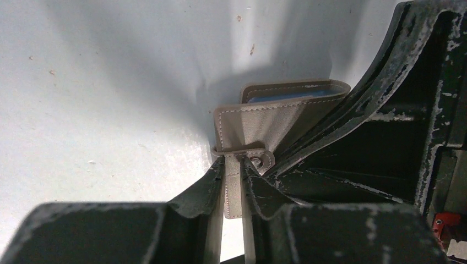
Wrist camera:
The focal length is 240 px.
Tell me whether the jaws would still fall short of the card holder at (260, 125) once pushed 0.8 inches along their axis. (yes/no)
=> No
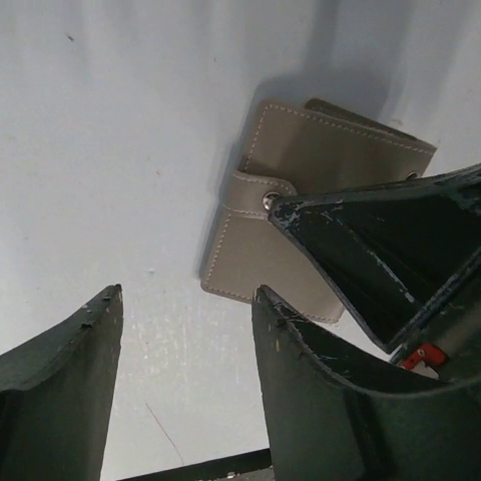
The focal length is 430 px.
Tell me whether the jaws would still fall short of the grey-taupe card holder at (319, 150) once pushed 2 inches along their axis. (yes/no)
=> Yes
